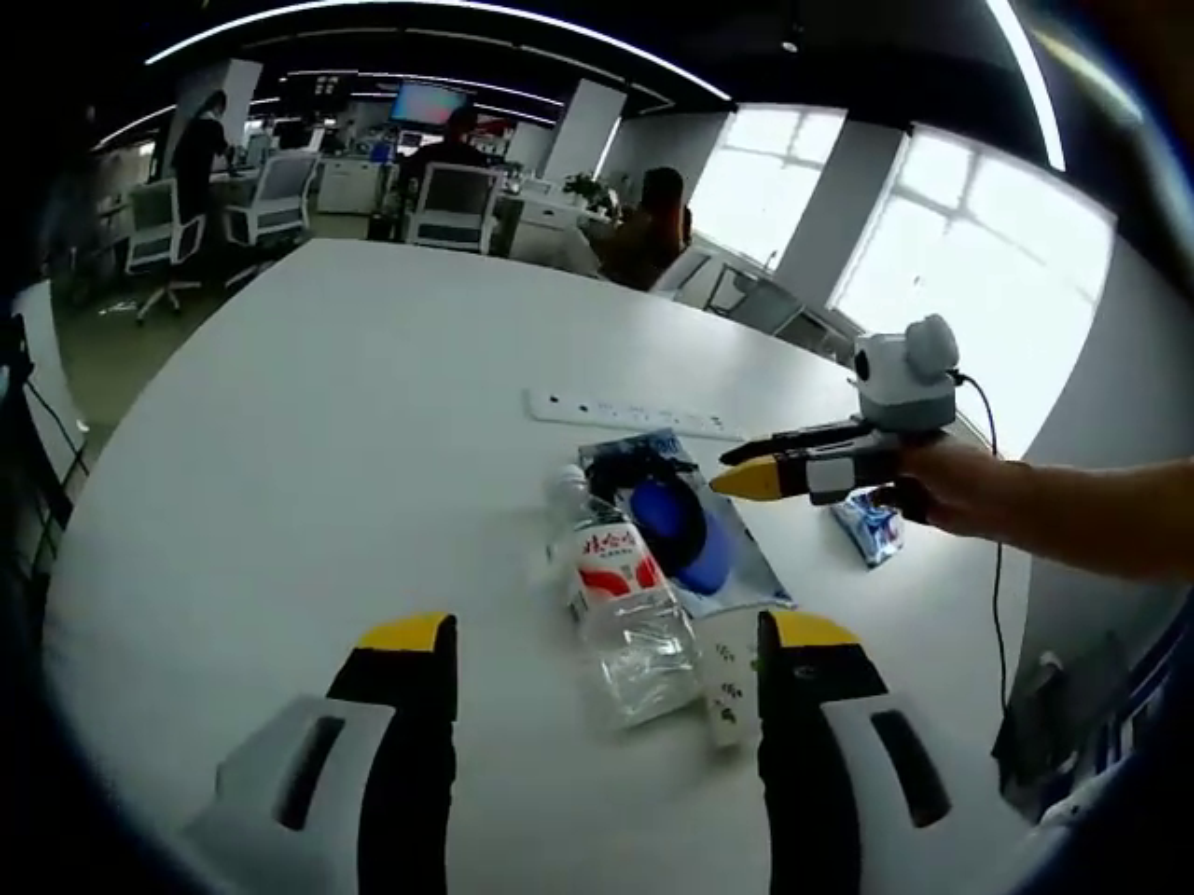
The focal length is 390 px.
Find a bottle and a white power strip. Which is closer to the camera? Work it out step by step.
Bottle: at (637, 633), depth ≈ 19.1 cm
White power strip: at (545, 405), depth ≈ 40.4 cm
Compare the depths: 19.1 < 40.4
Closer: bottle
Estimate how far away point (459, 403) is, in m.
0.356
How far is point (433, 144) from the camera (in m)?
1.662
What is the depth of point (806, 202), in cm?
248.2
